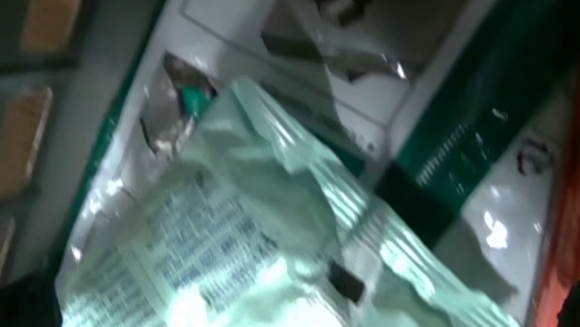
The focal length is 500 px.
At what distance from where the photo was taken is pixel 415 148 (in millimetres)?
110

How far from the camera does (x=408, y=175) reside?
11.2cm

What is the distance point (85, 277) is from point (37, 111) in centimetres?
3.8

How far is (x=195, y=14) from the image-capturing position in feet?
0.35

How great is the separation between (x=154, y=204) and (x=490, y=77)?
0.08 metres

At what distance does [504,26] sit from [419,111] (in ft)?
0.08

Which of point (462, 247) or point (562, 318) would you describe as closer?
point (562, 318)

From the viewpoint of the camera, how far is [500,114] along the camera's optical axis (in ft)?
0.34

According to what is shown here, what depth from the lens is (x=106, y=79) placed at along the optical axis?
0.12 metres

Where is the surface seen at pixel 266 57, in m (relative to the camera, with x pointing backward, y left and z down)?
(-0.108, 0.005, -0.023)

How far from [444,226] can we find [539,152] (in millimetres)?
27

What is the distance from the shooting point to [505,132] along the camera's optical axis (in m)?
0.10

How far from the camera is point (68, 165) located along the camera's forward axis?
5.00 inches

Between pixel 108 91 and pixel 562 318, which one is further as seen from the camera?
pixel 108 91

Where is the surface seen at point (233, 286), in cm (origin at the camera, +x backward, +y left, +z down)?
(-10.3, 1.1, 2.5)

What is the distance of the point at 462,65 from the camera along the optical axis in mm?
101

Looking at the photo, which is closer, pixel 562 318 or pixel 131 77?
pixel 562 318

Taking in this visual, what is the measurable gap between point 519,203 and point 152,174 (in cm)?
8.6

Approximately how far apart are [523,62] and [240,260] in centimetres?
7.1

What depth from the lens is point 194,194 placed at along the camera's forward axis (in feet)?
0.34

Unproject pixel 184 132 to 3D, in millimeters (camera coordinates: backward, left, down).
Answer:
(-117, 24, -7)
